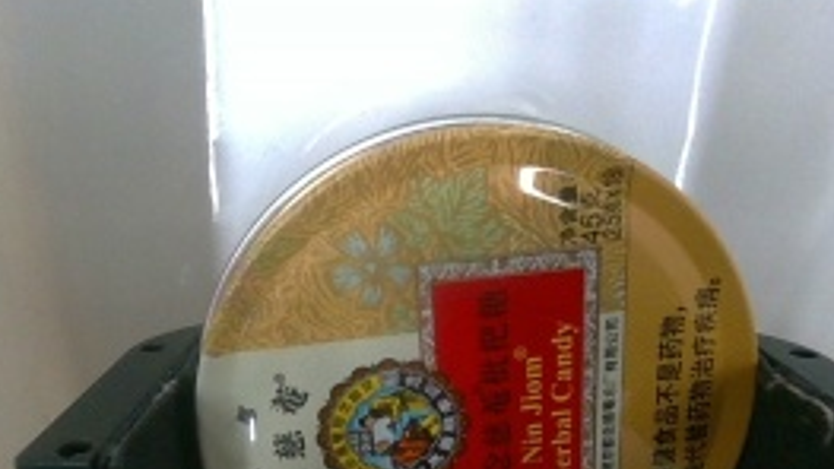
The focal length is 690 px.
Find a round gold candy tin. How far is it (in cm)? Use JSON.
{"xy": [477, 356], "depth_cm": 7.9}
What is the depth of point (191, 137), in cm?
11.2
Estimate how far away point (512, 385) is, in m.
0.081
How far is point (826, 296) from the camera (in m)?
0.128
